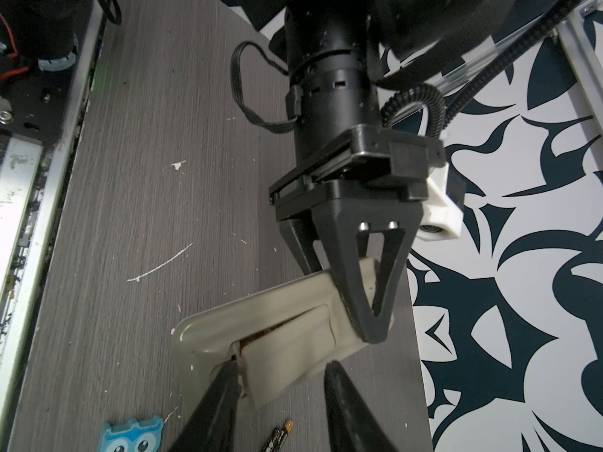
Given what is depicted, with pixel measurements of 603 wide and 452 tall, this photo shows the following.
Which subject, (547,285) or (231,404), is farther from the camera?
(547,285)

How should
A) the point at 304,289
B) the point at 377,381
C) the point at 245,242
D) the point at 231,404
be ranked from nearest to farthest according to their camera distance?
the point at 231,404, the point at 304,289, the point at 245,242, the point at 377,381

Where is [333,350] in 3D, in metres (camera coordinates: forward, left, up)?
(0.138, -0.017, -0.064)

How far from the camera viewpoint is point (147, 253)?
269 mm

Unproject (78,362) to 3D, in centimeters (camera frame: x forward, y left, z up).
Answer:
(21.0, 19.8, -11.4)

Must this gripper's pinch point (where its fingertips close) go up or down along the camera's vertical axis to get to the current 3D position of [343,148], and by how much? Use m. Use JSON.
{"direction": "up", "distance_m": 0.085}

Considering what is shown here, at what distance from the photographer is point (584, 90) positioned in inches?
21.67

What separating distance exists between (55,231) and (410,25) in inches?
12.48

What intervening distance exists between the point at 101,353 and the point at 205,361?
0.196m

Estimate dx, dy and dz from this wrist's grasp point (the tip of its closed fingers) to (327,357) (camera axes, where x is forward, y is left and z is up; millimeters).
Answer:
(44, -22, -15)

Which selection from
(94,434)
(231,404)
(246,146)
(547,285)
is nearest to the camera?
(231,404)

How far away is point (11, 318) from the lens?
0.188 metres

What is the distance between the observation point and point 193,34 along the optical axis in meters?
0.385

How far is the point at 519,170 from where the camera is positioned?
1.974ft

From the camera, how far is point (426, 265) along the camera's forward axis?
2.283 feet

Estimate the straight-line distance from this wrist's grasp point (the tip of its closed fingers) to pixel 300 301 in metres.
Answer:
0.042

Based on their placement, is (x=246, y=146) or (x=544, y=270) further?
(x=544, y=270)

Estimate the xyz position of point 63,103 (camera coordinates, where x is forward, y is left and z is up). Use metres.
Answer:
(0.238, 0.238, 0.115)

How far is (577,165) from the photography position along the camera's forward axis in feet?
1.771

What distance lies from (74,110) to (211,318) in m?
0.287

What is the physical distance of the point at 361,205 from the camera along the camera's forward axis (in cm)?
13.2

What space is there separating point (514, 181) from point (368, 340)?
653mm

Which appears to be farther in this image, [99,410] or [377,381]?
[377,381]

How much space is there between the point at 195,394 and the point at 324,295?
7.4 centimetres

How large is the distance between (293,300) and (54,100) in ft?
0.987

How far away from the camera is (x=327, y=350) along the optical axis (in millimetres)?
135

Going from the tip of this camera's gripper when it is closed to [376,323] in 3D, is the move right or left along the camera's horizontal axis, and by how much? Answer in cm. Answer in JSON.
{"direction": "right", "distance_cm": 5.0}
